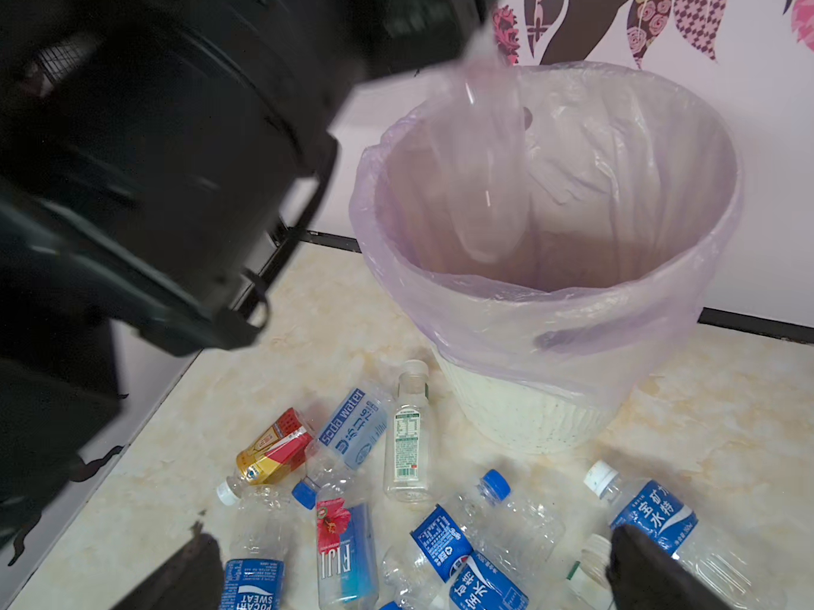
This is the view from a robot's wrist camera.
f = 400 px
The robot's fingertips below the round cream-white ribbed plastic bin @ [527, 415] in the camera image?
Yes.
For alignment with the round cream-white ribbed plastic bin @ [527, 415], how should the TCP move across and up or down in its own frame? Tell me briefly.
Shift 11.1 centimeters right and 15.5 centimeters down.
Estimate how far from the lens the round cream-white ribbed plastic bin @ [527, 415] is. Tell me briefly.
About 37.6 centimeters from the camera.
